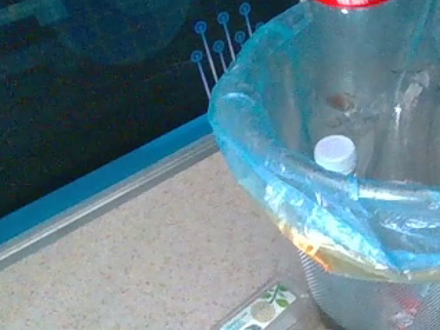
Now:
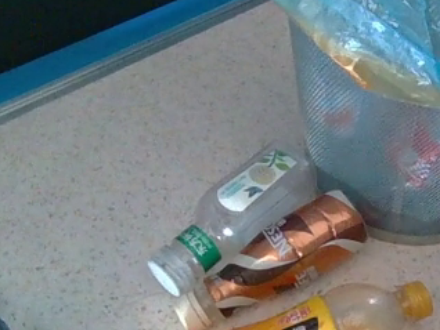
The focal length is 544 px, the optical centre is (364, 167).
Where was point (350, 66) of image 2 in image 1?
[312, 252]
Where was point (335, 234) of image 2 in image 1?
out of view
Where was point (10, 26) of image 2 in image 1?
[62, 151]
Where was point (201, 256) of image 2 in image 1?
out of view
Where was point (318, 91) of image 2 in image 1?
hidden
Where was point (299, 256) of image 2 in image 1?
out of view
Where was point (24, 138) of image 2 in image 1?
[66, 259]
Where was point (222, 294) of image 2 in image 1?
out of view
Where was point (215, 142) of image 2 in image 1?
[232, 263]
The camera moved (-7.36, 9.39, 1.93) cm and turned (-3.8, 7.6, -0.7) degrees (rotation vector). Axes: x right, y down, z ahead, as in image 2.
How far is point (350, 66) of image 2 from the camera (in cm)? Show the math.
In image 1: (312, 252)
Lens distortion: small
Without the rotation = (312, 252) rotated by (3.8, -7.6, 0.7) degrees = (238, 216)
Shift in y = 216 - 66 = 150 px
Pixels from centre = 216 - 167 = 49 px
Depth = (focal length · move down - pixels from centre · move ahead) / shift = (544 · 9.39 - 49 · 1.93) / 150 = (5108.16 - 94.57) / 150 = 5013.59 / 150 = 33.4 cm
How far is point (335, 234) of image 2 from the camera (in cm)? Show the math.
In image 1: out of view, so can't triangulate
Depth by eye ≈ 44.6 cm
